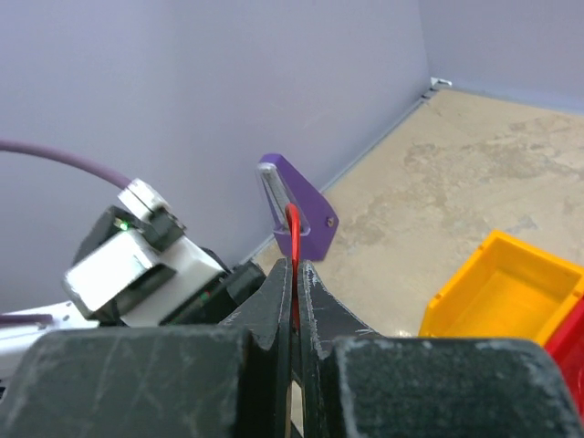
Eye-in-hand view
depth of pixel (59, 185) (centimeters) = 54.0
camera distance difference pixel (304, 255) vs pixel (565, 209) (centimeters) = 13.2
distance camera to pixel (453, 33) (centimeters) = 75.6
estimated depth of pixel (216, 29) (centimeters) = 56.9
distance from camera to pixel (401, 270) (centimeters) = 58.3
